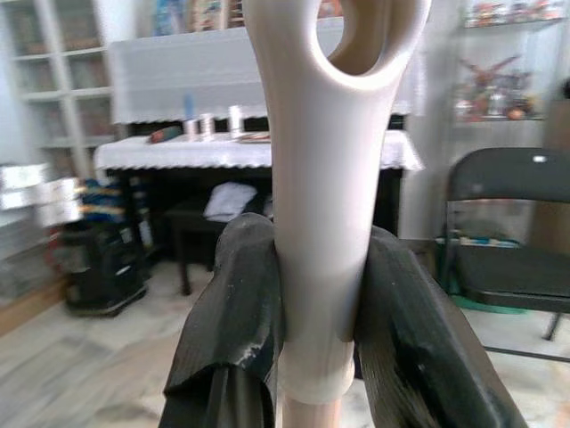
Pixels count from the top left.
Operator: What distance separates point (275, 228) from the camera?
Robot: Approximately 7.9 centimeters.
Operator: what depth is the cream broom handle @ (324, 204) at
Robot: Approximately 6.8 centimeters.
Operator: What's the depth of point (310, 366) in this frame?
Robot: Approximately 8.9 centimeters.
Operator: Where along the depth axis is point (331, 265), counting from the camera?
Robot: Approximately 7.3 centimeters.
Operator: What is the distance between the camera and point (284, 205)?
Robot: Approximately 7.2 centimeters.
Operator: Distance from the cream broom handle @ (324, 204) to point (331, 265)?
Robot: Approximately 1.3 centimeters.
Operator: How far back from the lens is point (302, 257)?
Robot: Approximately 7.3 centimeters.
